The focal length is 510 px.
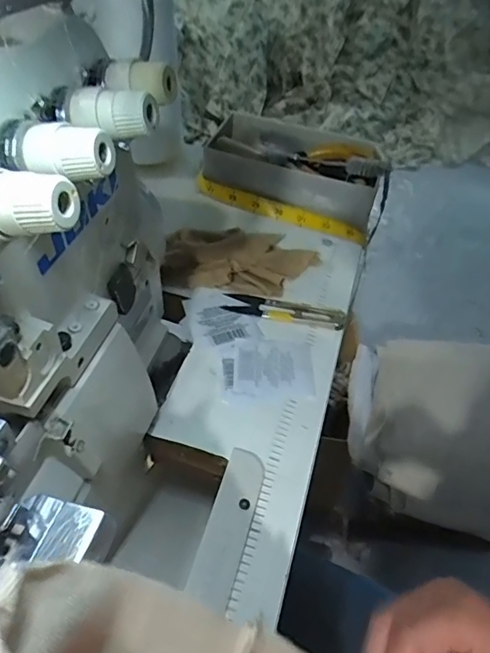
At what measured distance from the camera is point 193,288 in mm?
438

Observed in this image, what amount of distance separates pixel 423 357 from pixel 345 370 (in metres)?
0.150

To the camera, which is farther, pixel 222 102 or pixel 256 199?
pixel 222 102

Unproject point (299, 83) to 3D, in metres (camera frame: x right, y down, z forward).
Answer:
(0.244, -1.095, 2.281)

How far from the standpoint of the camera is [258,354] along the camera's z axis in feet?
1.291

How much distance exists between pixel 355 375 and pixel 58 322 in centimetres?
74.7

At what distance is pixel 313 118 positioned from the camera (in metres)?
2.185

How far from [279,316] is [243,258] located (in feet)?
0.217

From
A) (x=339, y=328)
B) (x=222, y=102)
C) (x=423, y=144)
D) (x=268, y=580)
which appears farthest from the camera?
(x=423, y=144)

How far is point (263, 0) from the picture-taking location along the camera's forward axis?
86.99 inches

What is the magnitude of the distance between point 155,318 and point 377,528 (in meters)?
0.868

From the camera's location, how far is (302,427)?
1.160 feet

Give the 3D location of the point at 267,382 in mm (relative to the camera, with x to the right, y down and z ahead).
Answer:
(16, 42, 374)

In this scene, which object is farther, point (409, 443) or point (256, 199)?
point (409, 443)

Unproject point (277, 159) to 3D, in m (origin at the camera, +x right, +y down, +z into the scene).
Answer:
(0.035, -0.177, 0.538)

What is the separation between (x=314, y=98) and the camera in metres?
2.254

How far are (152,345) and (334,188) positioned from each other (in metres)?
0.242

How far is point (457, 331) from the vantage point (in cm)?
154.8

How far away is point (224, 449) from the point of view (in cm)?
33.5

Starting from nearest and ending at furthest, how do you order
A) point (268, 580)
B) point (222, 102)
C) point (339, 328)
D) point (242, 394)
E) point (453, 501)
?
point (268, 580), point (242, 394), point (339, 328), point (453, 501), point (222, 102)

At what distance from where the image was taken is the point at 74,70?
0.727ft

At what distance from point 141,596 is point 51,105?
0.198 metres
